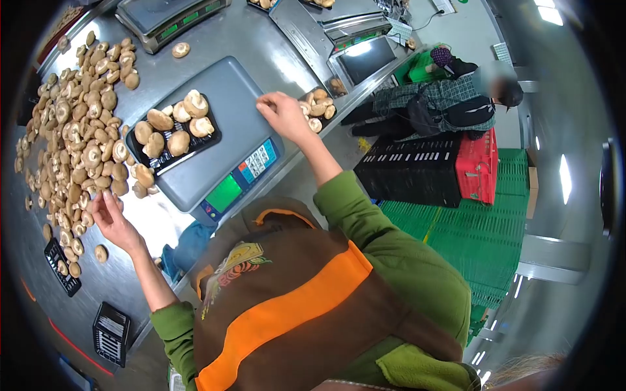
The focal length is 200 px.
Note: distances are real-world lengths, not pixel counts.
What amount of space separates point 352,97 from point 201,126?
0.59m

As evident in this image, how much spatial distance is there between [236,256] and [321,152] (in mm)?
248

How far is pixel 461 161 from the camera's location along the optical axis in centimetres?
105.3

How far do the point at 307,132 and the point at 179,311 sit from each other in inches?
16.91

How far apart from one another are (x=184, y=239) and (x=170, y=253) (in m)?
0.06

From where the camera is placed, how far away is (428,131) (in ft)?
3.42

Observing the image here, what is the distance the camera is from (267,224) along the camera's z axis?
0.39m

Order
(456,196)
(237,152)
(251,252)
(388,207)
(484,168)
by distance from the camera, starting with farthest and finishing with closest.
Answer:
(388,207) > (456,196) > (484,168) > (237,152) > (251,252)

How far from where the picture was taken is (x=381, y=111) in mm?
1171

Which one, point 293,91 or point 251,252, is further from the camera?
point 293,91

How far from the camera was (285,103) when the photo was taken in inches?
14.38

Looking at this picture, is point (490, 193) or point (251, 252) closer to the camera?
point (251, 252)

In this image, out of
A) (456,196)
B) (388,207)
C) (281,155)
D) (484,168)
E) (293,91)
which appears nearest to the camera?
(281,155)

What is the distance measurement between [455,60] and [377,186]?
1.27 meters

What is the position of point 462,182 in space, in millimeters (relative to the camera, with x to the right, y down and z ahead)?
(1053, -49, 1099)

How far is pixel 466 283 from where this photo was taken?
16.0 cm

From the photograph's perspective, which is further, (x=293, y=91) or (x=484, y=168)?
(x=484, y=168)

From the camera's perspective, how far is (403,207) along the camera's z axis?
161.5 centimetres

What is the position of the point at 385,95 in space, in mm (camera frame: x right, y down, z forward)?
(488, -623, 1163)

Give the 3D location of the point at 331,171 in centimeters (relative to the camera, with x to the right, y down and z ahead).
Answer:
(3.9, -3.6, 39.2)

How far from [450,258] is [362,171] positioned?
1.07 m

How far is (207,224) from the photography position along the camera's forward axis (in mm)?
477

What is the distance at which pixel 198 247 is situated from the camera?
46.6cm
